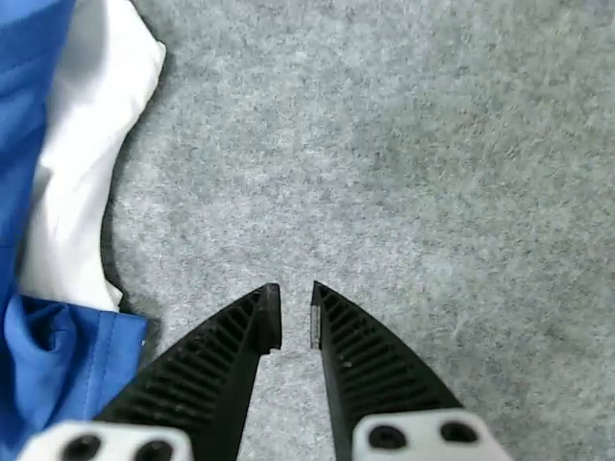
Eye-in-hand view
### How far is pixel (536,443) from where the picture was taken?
around 7.9 inches

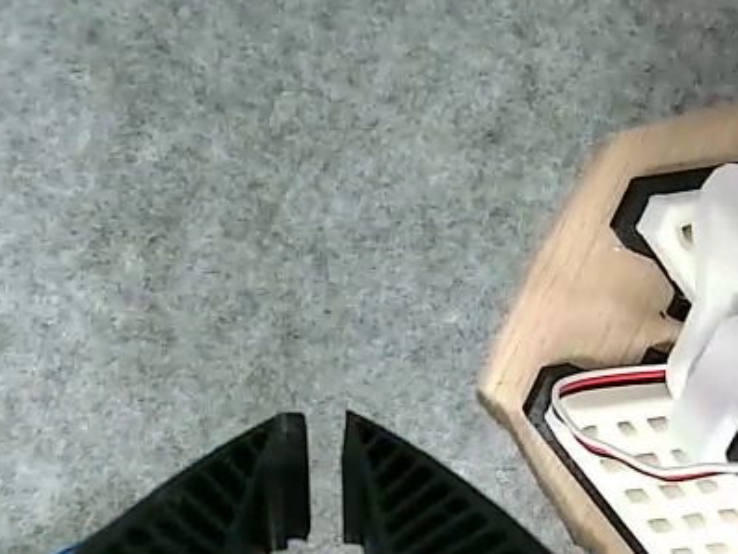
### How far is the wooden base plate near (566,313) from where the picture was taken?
around 8.9 inches

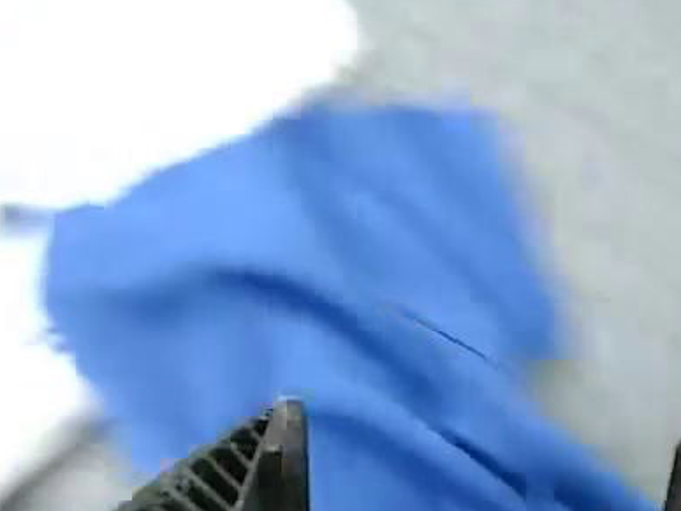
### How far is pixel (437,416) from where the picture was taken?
around 9.9 inches

